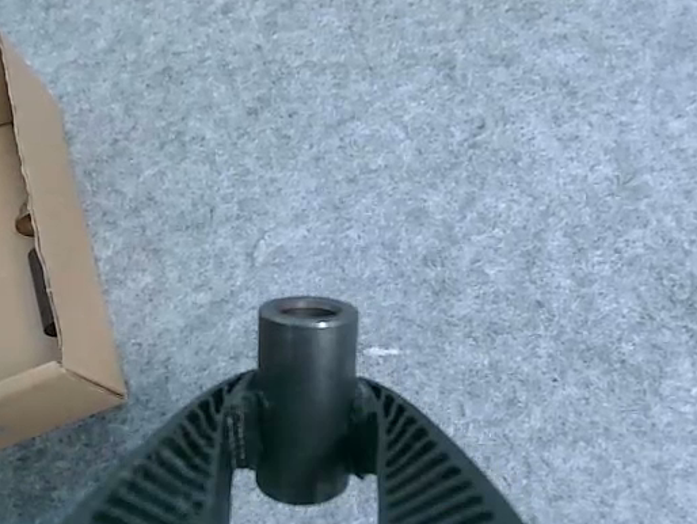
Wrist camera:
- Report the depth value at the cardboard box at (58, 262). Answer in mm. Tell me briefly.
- The cardboard box at (58, 262) sits 211mm from the camera.
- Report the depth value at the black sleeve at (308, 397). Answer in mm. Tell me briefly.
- The black sleeve at (308, 397) sits 113mm from the camera.
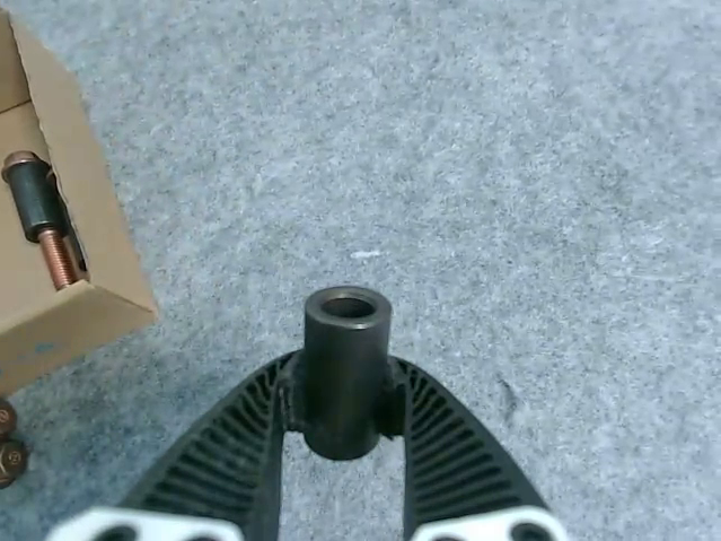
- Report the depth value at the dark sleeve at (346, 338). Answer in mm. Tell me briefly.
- The dark sleeve at (346, 338) sits 105mm from the camera.
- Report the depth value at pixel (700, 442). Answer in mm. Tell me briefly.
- Pixel (700, 442) sits 192mm from the camera.
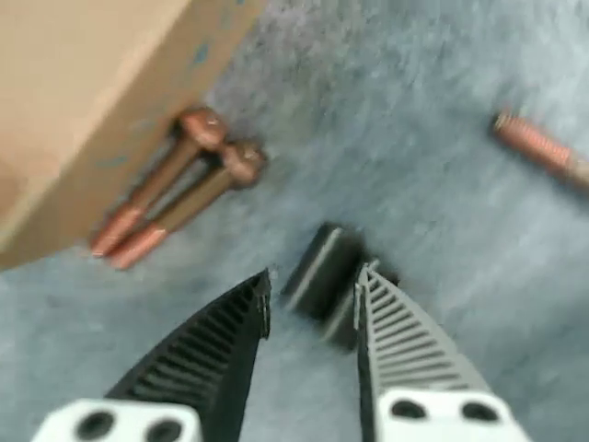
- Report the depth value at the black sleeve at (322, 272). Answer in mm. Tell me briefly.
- The black sleeve at (322, 272) sits 154mm from the camera.
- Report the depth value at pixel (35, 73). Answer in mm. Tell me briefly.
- Pixel (35, 73) sits 169mm from the camera.
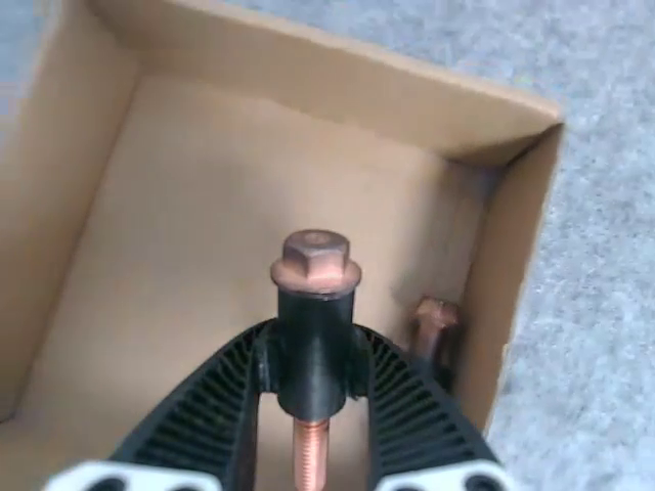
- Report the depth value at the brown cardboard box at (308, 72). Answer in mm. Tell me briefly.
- The brown cardboard box at (308, 72) sits 153mm from the camera.
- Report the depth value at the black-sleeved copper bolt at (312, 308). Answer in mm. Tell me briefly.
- The black-sleeved copper bolt at (312, 308) sits 104mm from the camera.
